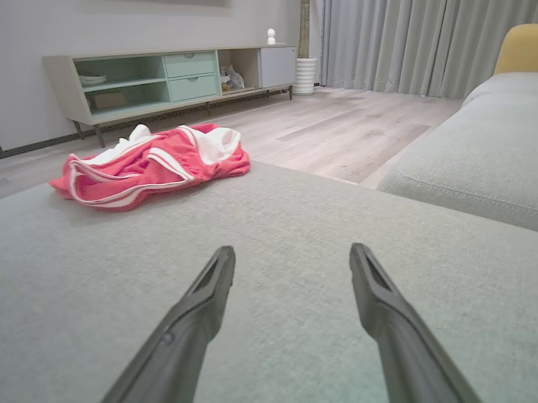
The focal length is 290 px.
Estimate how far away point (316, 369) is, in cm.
15.5
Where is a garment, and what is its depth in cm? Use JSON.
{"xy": [165, 161], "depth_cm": 34.2}
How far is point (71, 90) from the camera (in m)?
1.56
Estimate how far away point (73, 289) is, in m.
0.22
